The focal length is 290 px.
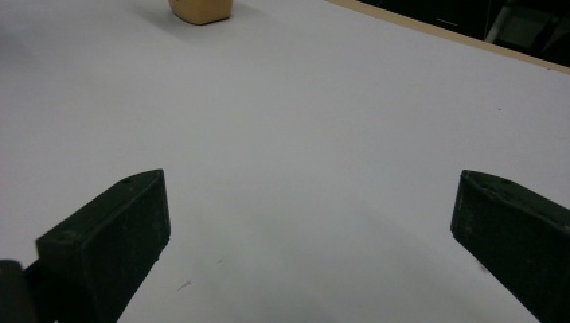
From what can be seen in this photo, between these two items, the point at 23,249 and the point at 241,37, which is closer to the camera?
the point at 23,249

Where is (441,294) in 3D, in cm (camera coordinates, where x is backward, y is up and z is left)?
(-13.7, -6.3, -7.4)

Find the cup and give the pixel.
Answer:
(199,8)

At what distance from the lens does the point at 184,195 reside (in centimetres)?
17.2

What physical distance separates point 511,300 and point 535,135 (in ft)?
0.497

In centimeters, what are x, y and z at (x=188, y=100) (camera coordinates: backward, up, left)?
(-24.0, 5.0, 7.9)

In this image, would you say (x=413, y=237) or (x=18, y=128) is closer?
(x=413, y=237)

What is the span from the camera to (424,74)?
285 millimetres

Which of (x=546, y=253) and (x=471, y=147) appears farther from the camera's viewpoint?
(x=471, y=147)

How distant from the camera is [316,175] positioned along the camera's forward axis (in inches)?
7.37

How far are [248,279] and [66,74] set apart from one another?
0.253 meters

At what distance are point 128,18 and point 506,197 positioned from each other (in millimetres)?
416

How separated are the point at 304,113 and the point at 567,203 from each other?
17.9 cm

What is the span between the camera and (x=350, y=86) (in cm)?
26.5

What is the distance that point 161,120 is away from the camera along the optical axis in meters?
0.220

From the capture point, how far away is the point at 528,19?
3.970ft

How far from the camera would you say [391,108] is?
0.798ft

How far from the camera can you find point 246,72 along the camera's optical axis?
275mm
